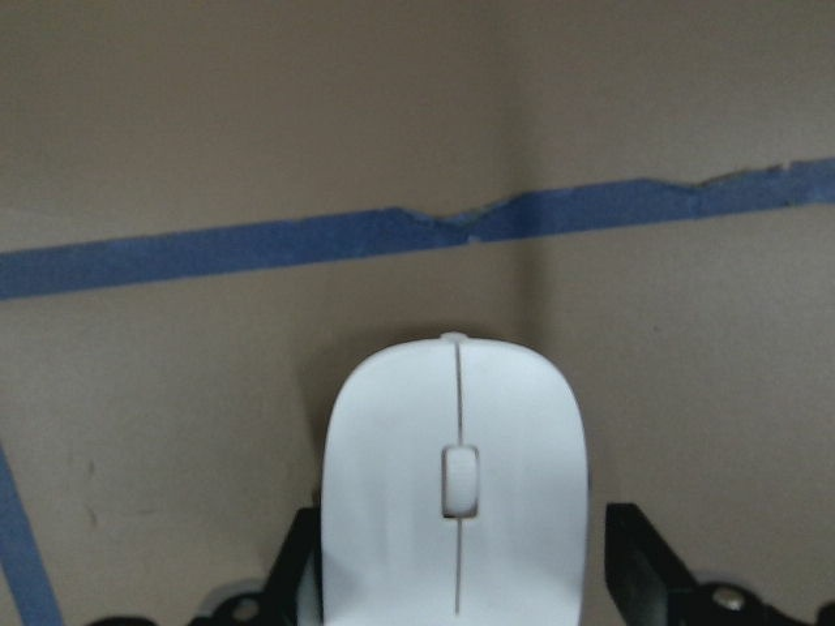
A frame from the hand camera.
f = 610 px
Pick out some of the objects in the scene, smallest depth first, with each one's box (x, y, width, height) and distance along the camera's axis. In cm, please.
- blue tape strip: [0, 159, 835, 141]; 13.1 cm
- blue tape strip: [0, 447, 63, 179]; 15.1 cm

